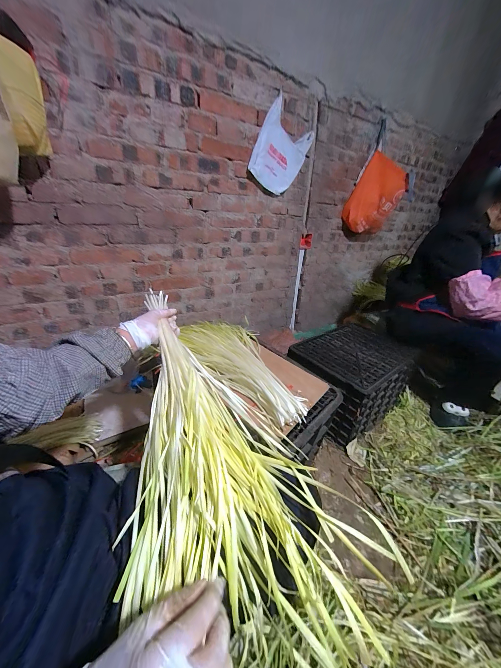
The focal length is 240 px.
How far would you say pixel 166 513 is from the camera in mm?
325

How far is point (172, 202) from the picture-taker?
3.090ft

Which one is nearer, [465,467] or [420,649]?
[420,649]

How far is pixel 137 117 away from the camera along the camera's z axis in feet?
2.599

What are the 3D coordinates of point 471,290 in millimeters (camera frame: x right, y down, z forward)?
(810, -160, 873)

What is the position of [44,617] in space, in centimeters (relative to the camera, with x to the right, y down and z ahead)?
(-20.9, 28.8, 24.2)

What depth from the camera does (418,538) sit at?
628 mm

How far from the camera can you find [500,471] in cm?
71.0

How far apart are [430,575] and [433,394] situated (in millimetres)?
822

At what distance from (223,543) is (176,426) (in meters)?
0.183

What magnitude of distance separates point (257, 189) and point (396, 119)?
1.243 metres

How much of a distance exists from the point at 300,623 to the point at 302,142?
157.1 cm

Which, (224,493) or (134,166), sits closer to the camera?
(224,493)

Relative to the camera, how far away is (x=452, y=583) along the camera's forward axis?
554 mm

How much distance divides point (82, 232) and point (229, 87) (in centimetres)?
78.9

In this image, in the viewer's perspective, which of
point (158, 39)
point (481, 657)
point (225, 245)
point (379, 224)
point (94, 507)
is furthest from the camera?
point (379, 224)

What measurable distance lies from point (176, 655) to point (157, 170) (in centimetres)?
112.4

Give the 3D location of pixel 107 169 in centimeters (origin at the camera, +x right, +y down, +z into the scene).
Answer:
(-47.8, -54.8, 79.4)

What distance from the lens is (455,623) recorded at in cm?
49.6

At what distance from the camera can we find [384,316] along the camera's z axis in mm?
1250

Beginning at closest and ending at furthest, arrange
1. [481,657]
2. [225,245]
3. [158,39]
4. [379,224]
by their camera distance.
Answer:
[481,657] < [158,39] < [225,245] < [379,224]

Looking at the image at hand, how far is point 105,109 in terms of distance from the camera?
2.393ft

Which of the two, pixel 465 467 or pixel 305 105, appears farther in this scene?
pixel 305 105
